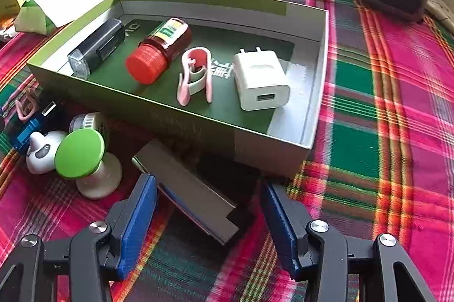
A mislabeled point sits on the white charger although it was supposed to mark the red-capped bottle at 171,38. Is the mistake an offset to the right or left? Right.
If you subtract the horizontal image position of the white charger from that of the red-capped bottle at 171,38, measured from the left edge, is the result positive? No.
